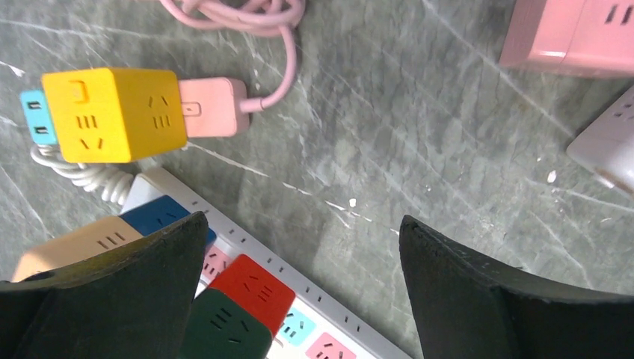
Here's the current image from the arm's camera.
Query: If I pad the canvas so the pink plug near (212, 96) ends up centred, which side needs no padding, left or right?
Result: Right.
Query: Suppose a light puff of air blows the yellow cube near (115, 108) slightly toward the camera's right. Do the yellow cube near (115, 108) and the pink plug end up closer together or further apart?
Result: Closer together.
